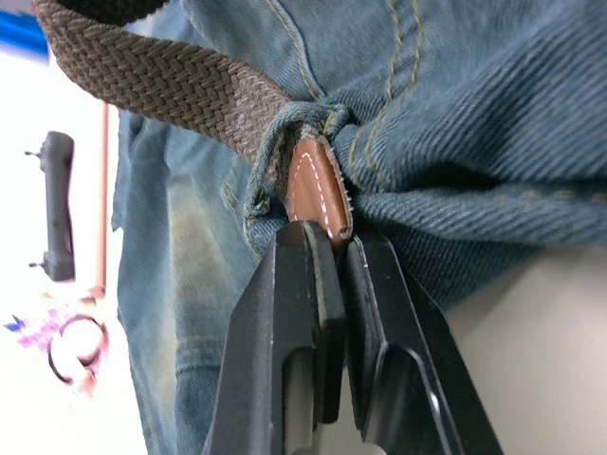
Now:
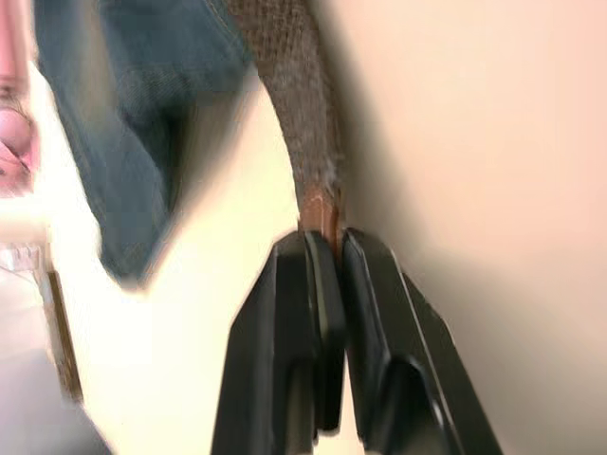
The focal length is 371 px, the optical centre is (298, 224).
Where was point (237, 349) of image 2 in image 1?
on the gripper
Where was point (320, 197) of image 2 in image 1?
moved
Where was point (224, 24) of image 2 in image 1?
hidden
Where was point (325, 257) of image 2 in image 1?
on the gripper
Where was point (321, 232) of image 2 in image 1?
on the gripper
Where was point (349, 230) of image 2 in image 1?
on the gripper
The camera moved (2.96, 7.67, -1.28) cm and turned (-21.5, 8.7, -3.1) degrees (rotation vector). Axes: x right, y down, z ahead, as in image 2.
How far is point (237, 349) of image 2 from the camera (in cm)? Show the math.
In image 1: it moves with the camera, so can't triangulate
Depth by eye ≈ 6.2 cm
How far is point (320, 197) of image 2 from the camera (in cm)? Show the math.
In image 1: it moved, so can't triangulate
Depth by eye ≈ 9.4 cm
